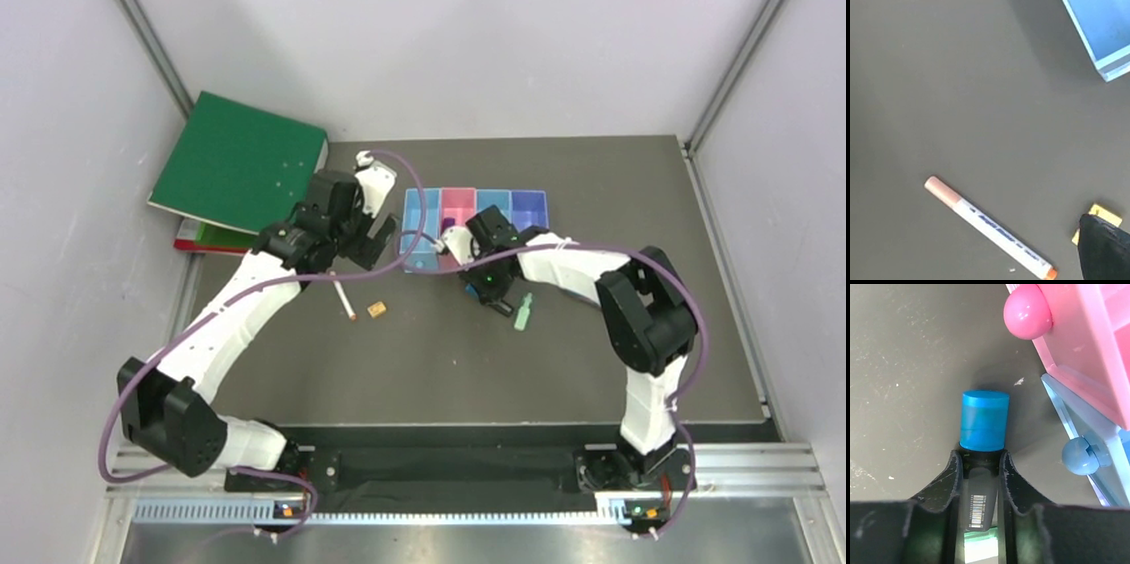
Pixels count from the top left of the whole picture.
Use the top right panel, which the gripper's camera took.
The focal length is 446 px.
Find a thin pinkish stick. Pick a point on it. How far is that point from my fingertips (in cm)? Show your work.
Where the fingertips would meet: pixel (947, 226), depth ≈ 14.9 cm
Thin pinkish stick: pixel (990, 229), depth ≈ 34.6 cm
Forward = object depth - fingertip depth = 34.6 - 14.9 = 19.7 cm
Right of the fingertips ≈ 3.5 cm
Down from the fingertips ≈ 2.7 cm
Distance = √(forward² + right² + down²) = √(19.7² + 3.5² + 2.7²) = 20.2 cm
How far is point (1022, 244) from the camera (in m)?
0.342
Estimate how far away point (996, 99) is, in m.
0.346
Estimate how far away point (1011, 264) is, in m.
0.348
